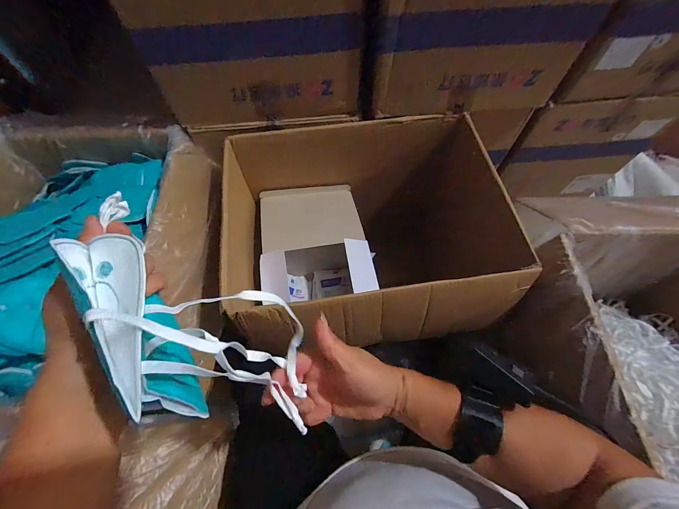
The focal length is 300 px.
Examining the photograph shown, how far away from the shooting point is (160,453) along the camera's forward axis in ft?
1.44

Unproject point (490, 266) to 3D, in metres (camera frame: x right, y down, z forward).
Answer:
(0.337, 0.027, 0.661)

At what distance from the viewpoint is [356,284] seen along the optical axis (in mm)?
679

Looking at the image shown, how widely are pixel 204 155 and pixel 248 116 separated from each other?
15.0cm

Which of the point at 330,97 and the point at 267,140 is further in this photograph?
the point at 267,140

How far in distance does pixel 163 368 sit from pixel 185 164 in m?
0.60

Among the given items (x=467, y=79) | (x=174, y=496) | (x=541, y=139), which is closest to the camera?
(x=174, y=496)

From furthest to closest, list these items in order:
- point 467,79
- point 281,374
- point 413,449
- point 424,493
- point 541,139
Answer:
point 541,139 > point 467,79 > point 413,449 > point 424,493 > point 281,374

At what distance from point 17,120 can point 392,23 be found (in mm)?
870

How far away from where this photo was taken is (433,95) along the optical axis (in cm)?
65.6

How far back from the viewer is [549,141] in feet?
2.92

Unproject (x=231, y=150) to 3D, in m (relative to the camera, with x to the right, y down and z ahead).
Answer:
(-0.245, -0.237, 0.675)

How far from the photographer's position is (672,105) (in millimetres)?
697

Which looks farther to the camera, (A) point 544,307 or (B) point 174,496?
(A) point 544,307

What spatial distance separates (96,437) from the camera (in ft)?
0.65

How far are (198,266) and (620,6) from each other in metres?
0.92

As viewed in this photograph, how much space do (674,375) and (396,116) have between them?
779mm

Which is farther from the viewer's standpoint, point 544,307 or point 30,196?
point 30,196

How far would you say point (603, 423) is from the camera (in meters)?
0.44

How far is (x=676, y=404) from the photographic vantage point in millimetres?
572

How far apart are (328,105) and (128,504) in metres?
0.75

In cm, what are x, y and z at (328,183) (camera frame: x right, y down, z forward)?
(-3.2, -21.7, 90.4)

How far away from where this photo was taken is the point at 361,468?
1.105ft
